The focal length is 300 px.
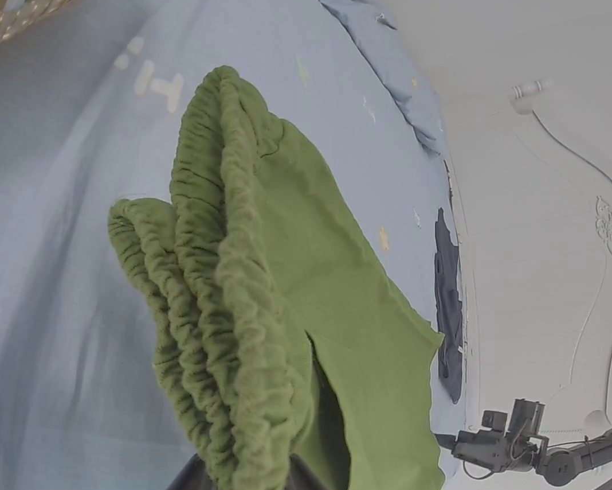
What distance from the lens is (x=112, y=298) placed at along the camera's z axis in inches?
4.24

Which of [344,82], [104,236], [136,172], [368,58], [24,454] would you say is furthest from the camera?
[368,58]

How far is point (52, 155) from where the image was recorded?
97 mm

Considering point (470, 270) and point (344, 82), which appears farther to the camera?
point (470, 270)

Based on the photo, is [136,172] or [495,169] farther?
[495,169]

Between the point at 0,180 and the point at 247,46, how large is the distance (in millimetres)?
240

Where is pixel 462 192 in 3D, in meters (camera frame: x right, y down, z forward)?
(0.624, -0.220, 1.162)

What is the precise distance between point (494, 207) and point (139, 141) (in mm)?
1215

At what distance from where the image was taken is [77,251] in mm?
99

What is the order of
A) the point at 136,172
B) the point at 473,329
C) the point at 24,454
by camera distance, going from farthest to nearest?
the point at 473,329, the point at 136,172, the point at 24,454

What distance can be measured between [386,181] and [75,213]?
441 millimetres

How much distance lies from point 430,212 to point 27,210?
78.2 centimetres

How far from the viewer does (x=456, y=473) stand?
657 mm

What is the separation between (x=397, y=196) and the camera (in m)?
0.51

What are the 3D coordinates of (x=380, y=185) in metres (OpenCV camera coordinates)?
(0.109, -0.088, 0.443)

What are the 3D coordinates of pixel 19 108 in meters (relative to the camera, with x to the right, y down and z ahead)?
(-0.117, -0.066, 0.087)

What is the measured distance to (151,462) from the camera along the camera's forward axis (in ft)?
0.33

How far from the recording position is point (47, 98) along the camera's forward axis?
9.8cm

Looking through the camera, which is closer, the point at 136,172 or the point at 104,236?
the point at 104,236

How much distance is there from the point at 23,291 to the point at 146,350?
0.06 m

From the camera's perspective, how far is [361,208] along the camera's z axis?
35.8 cm

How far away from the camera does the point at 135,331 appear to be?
112mm

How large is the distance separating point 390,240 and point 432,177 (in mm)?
602
